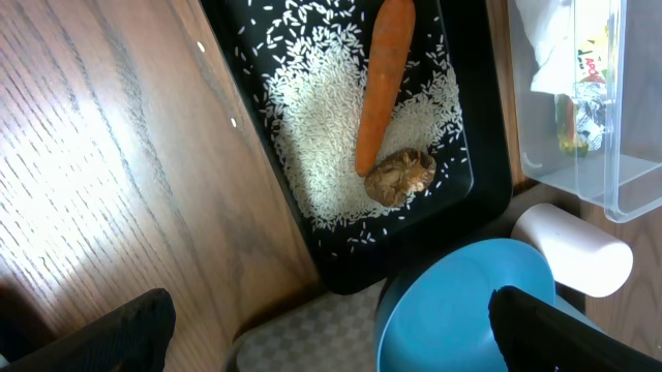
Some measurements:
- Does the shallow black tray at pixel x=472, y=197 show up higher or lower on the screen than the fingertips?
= higher
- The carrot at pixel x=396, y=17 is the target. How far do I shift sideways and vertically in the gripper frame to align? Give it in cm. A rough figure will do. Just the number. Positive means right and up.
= 4, 8
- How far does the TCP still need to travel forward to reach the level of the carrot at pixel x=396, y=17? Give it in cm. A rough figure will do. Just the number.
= 19
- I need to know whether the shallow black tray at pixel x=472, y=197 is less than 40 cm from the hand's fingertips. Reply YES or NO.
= YES
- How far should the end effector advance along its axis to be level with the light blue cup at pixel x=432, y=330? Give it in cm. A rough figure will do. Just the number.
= 19
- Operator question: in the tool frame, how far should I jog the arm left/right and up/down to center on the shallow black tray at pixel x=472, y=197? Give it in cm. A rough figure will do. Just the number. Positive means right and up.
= 14, -8
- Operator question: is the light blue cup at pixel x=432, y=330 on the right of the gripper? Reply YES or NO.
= YES
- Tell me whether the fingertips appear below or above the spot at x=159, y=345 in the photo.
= above
